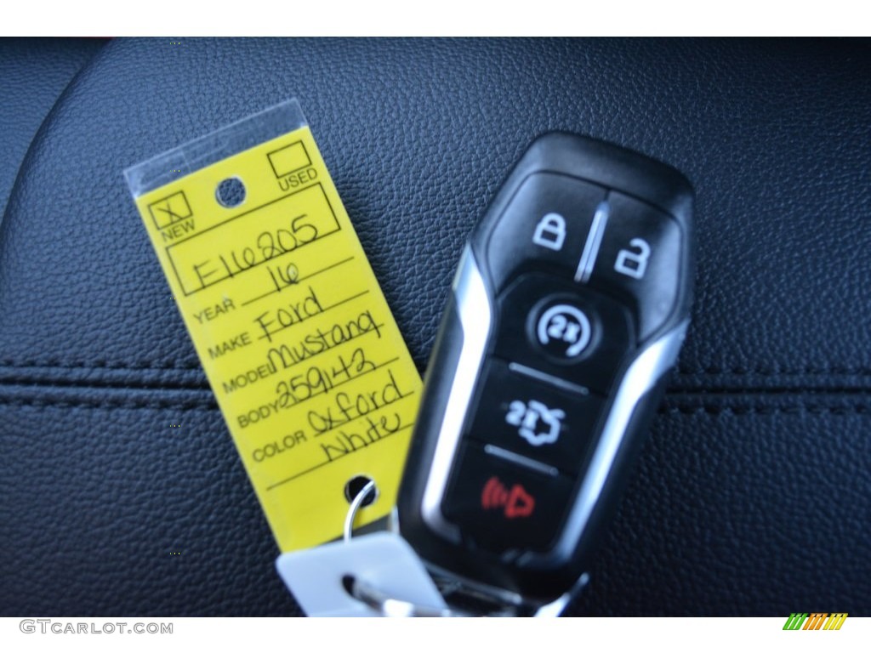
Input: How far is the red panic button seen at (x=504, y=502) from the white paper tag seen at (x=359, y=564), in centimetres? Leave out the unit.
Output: 2.5
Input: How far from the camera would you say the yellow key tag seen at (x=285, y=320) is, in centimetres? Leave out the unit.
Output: 21.1
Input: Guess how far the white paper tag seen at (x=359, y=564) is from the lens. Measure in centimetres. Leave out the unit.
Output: 19.0
